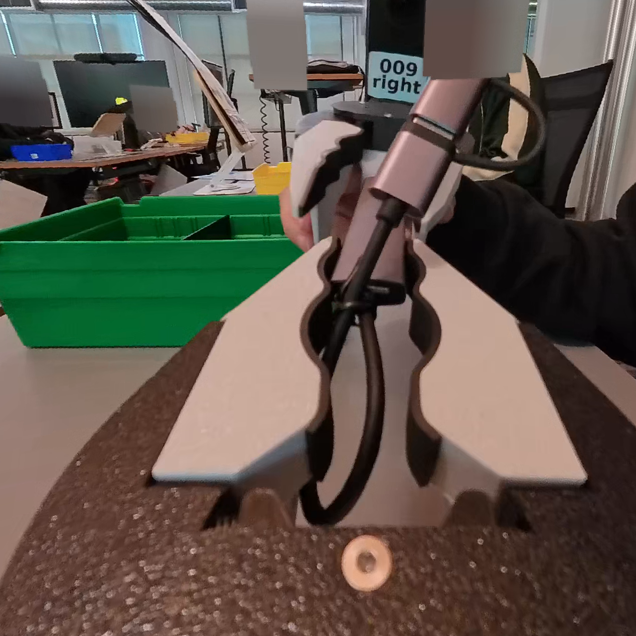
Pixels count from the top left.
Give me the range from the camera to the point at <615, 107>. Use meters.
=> ~2.968 m
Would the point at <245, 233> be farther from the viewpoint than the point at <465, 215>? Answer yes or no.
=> yes
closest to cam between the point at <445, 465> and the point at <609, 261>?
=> the point at <445, 465>
